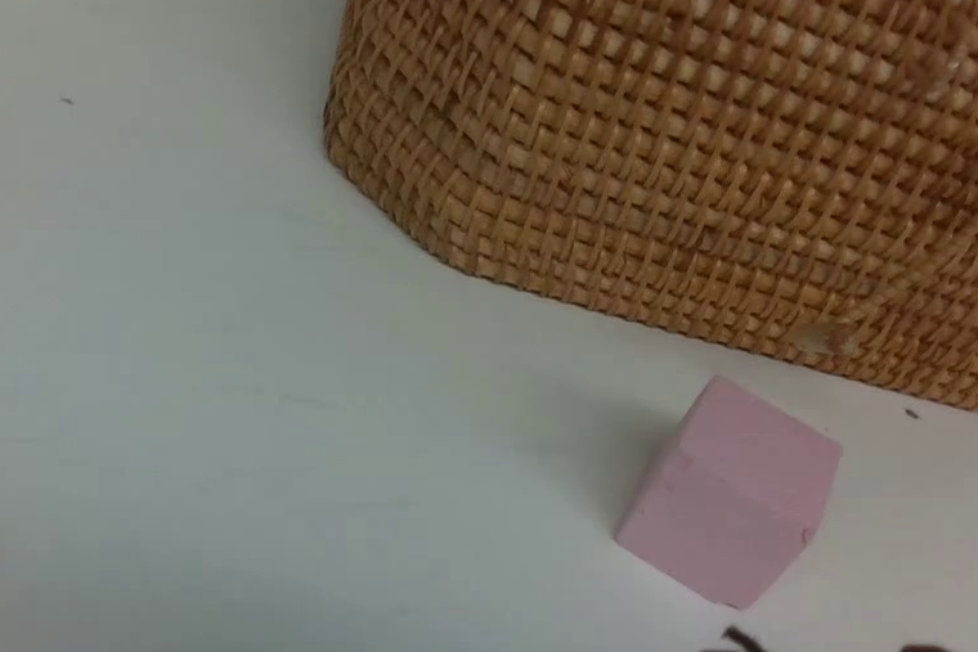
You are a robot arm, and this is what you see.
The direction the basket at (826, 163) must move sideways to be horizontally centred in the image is left.
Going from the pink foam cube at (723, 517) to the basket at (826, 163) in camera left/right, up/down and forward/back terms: 4.0 cm right, 8.8 cm up and 4.4 cm forward.
